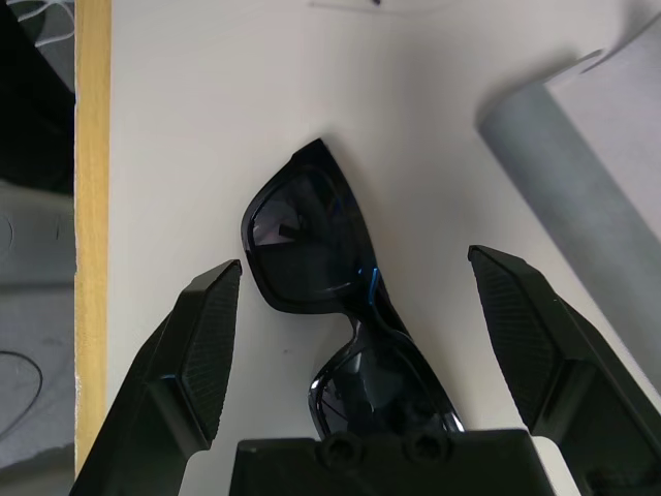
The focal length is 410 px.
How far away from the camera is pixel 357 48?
20.0 centimetres

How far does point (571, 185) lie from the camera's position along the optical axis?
16.1 cm

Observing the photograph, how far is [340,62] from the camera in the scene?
199 mm

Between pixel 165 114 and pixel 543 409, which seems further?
pixel 165 114

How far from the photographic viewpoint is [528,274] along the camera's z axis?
0.101 metres

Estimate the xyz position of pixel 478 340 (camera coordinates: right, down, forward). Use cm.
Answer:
(6.4, 3.9, 17.2)

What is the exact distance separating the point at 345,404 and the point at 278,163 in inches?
4.27

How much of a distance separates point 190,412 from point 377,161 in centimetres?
13.9

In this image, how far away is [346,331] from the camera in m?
0.173

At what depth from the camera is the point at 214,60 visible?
199 millimetres

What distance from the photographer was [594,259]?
0.531 ft

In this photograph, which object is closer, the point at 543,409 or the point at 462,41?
the point at 543,409

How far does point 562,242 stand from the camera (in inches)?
6.83

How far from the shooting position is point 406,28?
0.202 m

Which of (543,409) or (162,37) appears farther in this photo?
(162,37)

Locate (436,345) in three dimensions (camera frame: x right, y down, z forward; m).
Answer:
(0.046, 0.041, 0.171)

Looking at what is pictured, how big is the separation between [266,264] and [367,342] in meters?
0.053

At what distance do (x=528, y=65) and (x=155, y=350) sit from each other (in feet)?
0.685

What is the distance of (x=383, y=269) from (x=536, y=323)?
0.093 metres

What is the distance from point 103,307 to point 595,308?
0.212 metres

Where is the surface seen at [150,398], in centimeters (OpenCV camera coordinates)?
(-3.3, 2.8, 7.4)
